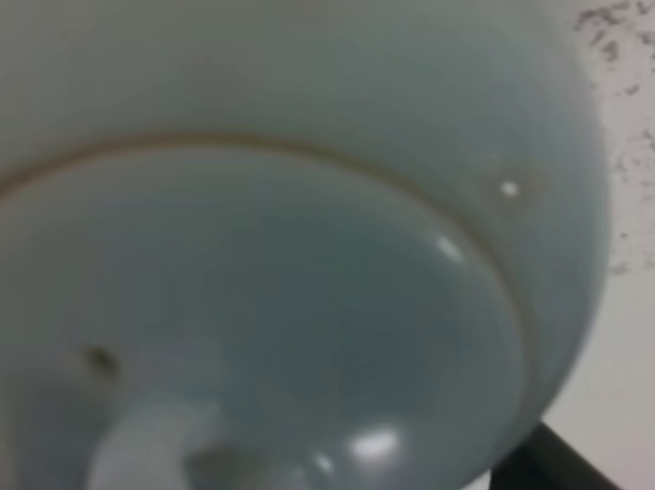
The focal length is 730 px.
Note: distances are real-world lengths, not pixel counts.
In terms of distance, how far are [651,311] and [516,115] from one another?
6.2 centimetres

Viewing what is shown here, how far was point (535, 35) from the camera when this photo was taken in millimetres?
118

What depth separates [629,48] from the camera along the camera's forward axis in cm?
12.0

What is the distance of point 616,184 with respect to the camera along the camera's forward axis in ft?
0.449

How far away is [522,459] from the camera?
10.3cm

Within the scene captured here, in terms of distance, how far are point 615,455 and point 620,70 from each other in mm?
113

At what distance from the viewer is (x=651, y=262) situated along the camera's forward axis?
149mm

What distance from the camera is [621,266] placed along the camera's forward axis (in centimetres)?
15.0

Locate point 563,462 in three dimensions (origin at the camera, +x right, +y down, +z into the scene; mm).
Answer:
(32, 30, 99)

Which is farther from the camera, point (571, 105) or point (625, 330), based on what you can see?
point (625, 330)

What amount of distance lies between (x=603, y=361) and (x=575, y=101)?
0.070 m

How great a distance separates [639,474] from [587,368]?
0.051 metres

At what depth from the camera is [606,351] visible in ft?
0.545

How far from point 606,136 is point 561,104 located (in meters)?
0.011

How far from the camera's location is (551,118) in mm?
128

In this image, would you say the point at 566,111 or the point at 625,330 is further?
the point at 625,330

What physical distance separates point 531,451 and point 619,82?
6.4cm

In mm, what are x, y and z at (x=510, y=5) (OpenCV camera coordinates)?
(28, -37, 115)

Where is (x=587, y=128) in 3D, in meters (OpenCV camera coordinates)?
(0.046, -0.021, 0.129)

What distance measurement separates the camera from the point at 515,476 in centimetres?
10.6

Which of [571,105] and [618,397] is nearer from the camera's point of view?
[571,105]
